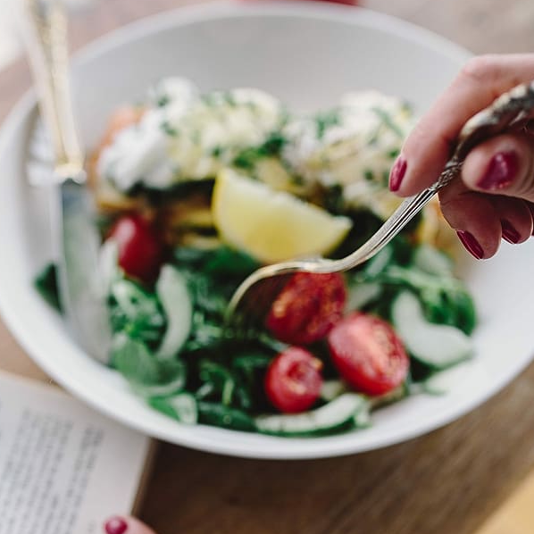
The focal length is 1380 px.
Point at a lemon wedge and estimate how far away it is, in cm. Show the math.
Pixel: (271, 220)
Edges: (212, 200), (338, 243)
Apparent span = √((338 − 212)² + (243 − 200)²) = 133 px
Actual span ≈ 5.3 cm
Depth = focal length × actual span / apparent span = 1380 × 5.3 / 133 = 55.0 cm
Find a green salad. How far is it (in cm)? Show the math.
Pixel: (245, 221)
Edges: (103, 140), (438, 389)
Apparent span = √((438 − 103)² + (389 − 140)²) = 417 px
Actual span ≈ 16.7 cm
Depth = focal length × actual span / apparent span = 1380 × 16.7 / 417 = 55.3 cm
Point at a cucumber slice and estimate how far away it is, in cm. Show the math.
Pixel: (318, 419)
Edges: (258, 430), (368, 407)
Apparent span = √((368 − 258)² + (430 − 407)²) = 112 px
Actual span ≈ 4.2 cm
Depth = focal length × actual span / apparent span = 1380 × 4.2 / 112 = 51.8 cm
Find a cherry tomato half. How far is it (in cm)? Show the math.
Pixel: (368, 354)
Edges: (341, 321), (397, 388)
Apparent span = √((397 − 341)² + (388 − 321)²) = 87 px
Actual span ≈ 3.4 cm
Depth = focal length × actual span / apparent span = 1380 × 3.4 / 87 = 53.9 cm
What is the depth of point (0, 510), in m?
0.529
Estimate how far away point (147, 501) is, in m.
0.543
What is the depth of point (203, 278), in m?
0.556
